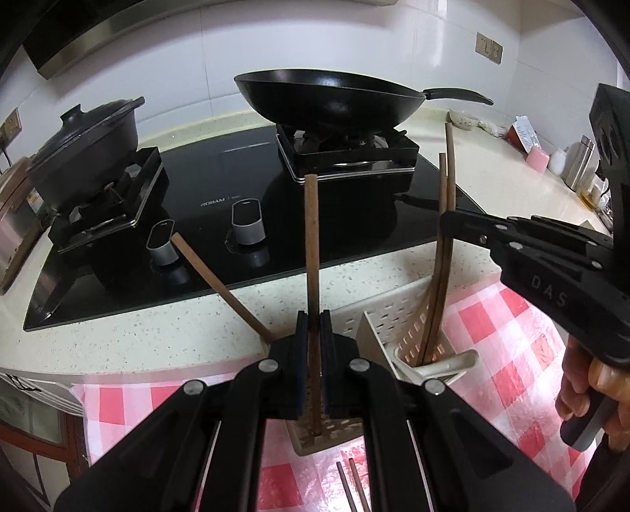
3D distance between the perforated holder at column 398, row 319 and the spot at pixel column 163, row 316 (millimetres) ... 232
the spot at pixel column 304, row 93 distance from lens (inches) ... 9
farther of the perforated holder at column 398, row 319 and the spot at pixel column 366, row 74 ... spot at pixel column 366, row 74
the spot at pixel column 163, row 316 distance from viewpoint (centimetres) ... 21
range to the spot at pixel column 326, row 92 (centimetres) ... 22
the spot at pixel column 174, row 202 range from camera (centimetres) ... 33
